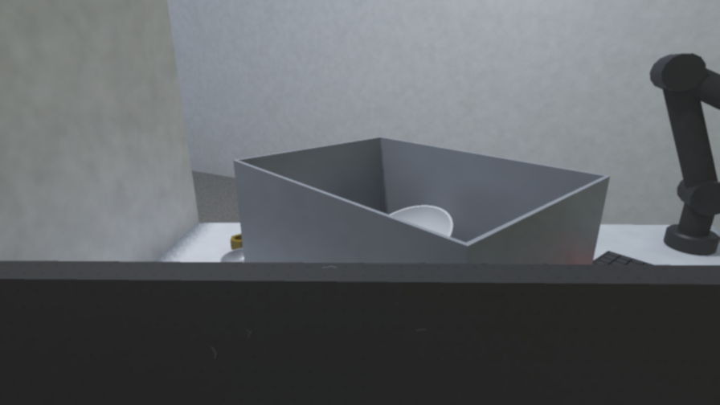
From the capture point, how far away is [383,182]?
788 millimetres

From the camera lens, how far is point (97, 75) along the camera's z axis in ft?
1.973

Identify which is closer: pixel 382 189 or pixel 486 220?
pixel 486 220

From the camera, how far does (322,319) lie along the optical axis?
0.206m

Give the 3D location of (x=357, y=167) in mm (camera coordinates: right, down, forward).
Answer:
(-4, -65, 746)

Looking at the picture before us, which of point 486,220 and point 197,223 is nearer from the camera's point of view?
point 486,220

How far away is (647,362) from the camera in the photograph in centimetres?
21.0

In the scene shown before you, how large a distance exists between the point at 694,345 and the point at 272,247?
0.450 meters

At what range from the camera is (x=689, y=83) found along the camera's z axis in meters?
0.701

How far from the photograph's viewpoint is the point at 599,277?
201 millimetres

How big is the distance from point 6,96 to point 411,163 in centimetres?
56.2

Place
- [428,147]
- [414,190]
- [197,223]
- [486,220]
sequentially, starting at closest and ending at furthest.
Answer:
[486,220], [428,147], [414,190], [197,223]

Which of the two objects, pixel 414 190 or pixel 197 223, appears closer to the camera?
pixel 414 190

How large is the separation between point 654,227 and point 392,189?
622 millimetres

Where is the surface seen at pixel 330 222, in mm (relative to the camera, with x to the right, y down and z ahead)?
(-32, 22, 430)

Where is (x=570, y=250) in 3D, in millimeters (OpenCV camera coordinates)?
(239, 54, 455)

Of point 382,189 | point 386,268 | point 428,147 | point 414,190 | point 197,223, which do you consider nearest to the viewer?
point 386,268

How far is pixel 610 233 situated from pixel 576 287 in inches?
31.89

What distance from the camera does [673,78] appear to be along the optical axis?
706 mm

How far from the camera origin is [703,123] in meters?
0.725

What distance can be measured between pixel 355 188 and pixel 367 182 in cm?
3.2

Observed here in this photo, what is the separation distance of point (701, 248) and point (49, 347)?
0.985m

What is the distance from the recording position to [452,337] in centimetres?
20.8
